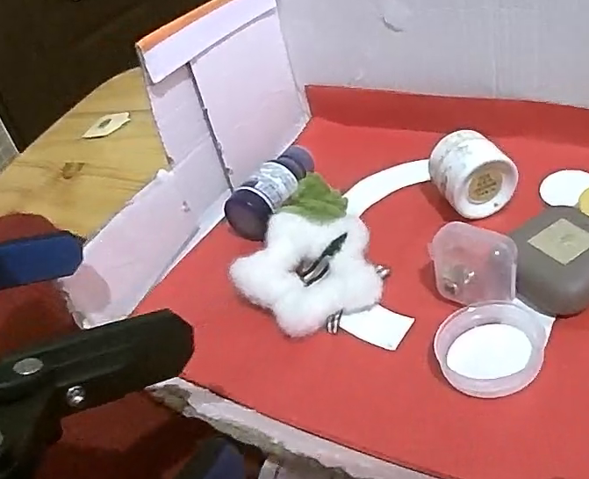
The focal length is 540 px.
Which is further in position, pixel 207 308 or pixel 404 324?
pixel 207 308

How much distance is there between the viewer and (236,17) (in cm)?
29.2

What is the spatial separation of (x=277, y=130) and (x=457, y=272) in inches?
7.12

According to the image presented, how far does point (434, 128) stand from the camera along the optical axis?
1.026 feet

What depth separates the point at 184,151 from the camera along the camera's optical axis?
0.955ft

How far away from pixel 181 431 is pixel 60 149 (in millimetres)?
392

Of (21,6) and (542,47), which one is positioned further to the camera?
(21,6)

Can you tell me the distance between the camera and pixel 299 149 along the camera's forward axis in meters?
0.30

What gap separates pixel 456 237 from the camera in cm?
20.4

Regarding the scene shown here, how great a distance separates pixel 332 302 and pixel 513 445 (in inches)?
3.70

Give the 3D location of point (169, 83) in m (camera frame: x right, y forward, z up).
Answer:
(-0.067, 0.269, 0.080)

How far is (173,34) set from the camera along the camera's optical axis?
0.852 ft

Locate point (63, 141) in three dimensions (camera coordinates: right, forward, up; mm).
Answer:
(-246, 526, 105)

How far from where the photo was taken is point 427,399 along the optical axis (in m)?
0.18

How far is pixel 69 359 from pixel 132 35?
1.55m

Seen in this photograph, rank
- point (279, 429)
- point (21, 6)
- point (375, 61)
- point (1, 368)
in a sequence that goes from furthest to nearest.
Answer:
1. point (21, 6)
2. point (375, 61)
3. point (279, 429)
4. point (1, 368)

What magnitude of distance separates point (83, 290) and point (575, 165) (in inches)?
10.15

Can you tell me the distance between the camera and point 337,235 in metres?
0.25

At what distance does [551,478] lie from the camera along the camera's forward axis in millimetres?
142

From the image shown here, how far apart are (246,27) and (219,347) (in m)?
0.18

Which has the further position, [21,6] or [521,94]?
[21,6]

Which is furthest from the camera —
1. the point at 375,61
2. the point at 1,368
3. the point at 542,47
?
the point at 375,61

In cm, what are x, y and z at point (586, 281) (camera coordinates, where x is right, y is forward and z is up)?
(11.0, 18.3, -1.5)
